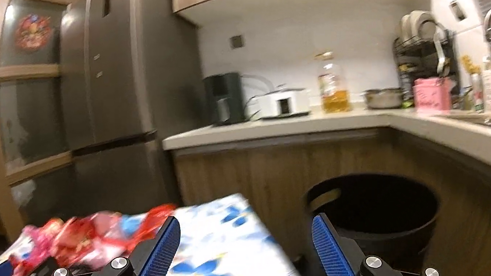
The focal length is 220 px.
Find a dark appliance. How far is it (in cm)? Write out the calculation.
Pixel: (224, 98)
Edges: (206, 101), (243, 96)
Size in pixels = √((243 - 206)² + (101 - 96)²) = 37 px
Actual size ≈ 21.6 cm
Depth = focal length × actual size / size in pixels = 220 × 21.6 / 37 = 128.4 cm
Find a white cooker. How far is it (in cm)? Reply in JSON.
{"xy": [282, 103], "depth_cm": 104.6}
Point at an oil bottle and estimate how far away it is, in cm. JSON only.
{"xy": [335, 86], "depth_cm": 105.3}
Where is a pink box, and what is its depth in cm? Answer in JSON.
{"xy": [431, 95], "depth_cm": 57.6}
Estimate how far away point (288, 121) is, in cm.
85.4
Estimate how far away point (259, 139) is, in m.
0.89
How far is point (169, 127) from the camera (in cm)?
103.4
